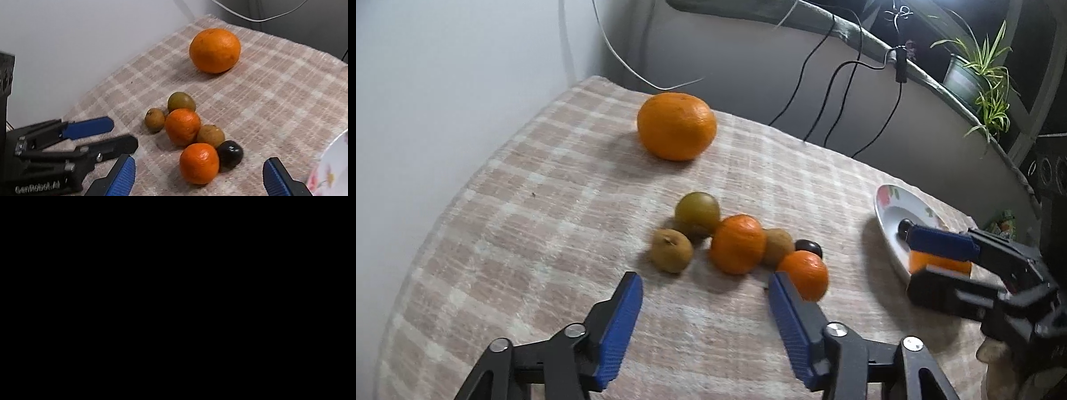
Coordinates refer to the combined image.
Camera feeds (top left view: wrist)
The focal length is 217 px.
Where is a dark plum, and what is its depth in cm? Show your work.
Pixel: (230, 155)
Edges: (227, 140), (234, 168)
Size in pixels = √((234 - 227)² + (168 - 140)²) = 29 px
True size ≈ 2.7 cm
Depth = focal length × true size / size in pixels = 217 × 2.7 / 29 = 20.2 cm
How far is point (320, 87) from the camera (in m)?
0.238
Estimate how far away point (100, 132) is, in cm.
21.8
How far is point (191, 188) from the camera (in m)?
0.191
